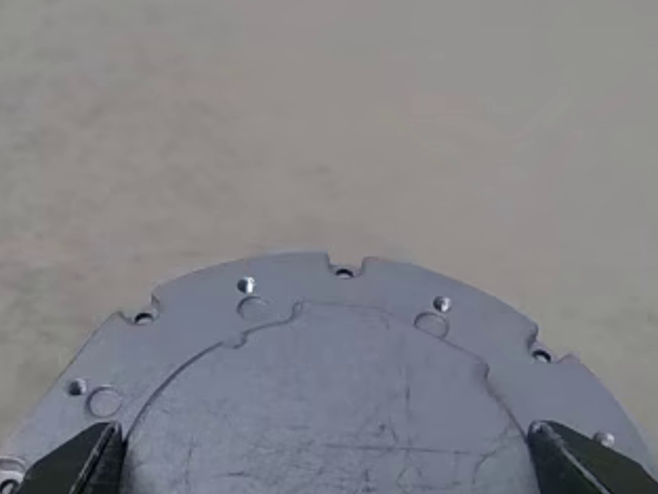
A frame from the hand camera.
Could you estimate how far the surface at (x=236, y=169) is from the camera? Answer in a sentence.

The distance between the camera and the surface at (x=236, y=169) comes out to 187 mm.

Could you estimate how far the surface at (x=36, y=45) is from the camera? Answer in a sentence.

The distance between the camera and the surface at (x=36, y=45) comes out to 218 mm.

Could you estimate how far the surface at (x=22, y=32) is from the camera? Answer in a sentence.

The distance between the camera and the surface at (x=22, y=32) comes out to 222 mm.

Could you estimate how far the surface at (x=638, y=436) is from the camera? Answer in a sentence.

The distance between the camera and the surface at (x=638, y=436) comes out to 111 mm.

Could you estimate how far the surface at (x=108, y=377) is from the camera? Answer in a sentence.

The distance between the camera and the surface at (x=108, y=377) comes out to 110 mm.

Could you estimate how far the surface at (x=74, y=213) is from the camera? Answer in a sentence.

The distance between the camera and the surface at (x=74, y=213) comes out to 173 mm.

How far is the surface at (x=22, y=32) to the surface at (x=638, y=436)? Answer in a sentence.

distance from the surface at (x=22, y=32) to the surface at (x=638, y=436) is roughly 185 mm

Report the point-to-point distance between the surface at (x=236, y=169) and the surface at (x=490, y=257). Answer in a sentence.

Measured point to point, the surface at (x=236, y=169) and the surface at (x=490, y=257) are 58 mm apart.

